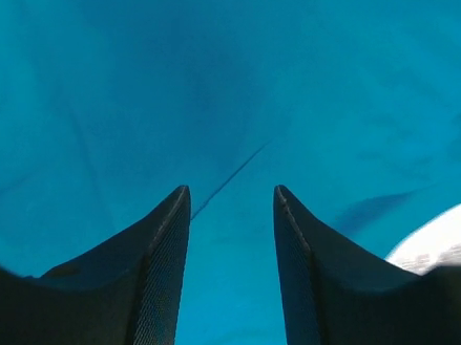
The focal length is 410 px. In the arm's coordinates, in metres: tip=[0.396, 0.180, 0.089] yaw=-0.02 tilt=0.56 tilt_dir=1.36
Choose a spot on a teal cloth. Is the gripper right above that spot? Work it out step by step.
Teal cloth: pixel (111, 46)
Spot straight below the gripper: (216, 134)
Error right in the image ≈ -0.049 m
Error up in the image ≈ 0.046 m
Image right, in the arm's axes = (cos(yaw), sin(yaw)) = (cos(-0.02), sin(-0.02)) = (1.000, -0.020)
Image up, in the arm's axes = (-sin(yaw), cos(yaw)) = (0.020, 1.000)
Move = error right · image right + error up · image up = -0.049 · (1.000, -0.020) + 0.046 · (0.020, 1.000) = (-0.048, 0.047) m
Goal = tip + move = (0.396, 0.180) + (-0.048, 0.047) = (0.348, 0.227) m
Distance to move = √((-0.048)² + 0.047²) = 0.067 m
Lined up (within 0.02 m)? 0.067 ≥ 0.02, so no
